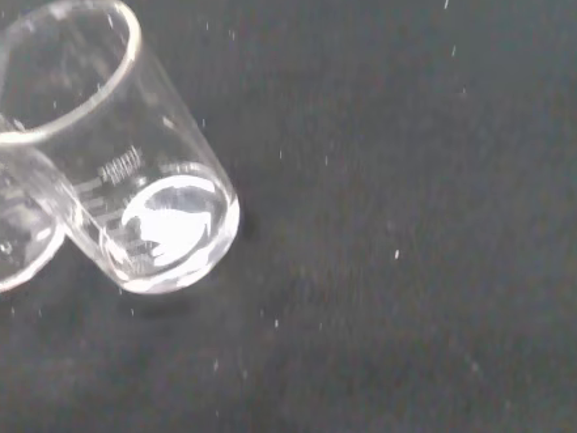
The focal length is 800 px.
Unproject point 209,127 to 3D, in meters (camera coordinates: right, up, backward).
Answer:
(-0.036, 0.041, -0.367)

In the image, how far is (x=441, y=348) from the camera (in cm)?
26.2

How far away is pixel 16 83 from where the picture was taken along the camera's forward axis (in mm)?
292

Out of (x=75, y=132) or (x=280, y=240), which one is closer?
(x=75, y=132)

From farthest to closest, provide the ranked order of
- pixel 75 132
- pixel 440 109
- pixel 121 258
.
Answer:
pixel 440 109, pixel 121 258, pixel 75 132

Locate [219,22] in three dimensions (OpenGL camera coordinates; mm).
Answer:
(-36, 100, -415)

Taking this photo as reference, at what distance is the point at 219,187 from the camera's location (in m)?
0.307

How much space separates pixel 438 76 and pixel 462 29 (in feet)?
0.095

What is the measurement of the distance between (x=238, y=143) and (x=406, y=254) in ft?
0.337

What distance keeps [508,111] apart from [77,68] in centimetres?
16.6

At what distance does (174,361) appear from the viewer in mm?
293

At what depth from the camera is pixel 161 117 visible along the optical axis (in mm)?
268

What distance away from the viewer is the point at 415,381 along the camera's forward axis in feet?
0.845

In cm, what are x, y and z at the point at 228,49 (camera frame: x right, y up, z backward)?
(-3.0, 8.3, -39.9)

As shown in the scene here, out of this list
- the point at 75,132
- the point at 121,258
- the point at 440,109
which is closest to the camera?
the point at 75,132

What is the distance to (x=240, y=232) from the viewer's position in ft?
1.053

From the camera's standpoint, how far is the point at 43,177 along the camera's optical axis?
0.850 feet

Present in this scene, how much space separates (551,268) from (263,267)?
0.343ft

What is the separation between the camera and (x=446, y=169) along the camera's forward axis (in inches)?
12.11

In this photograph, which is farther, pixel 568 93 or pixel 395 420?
pixel 568 93

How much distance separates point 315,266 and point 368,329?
36 mm

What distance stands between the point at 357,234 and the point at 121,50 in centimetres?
10.9
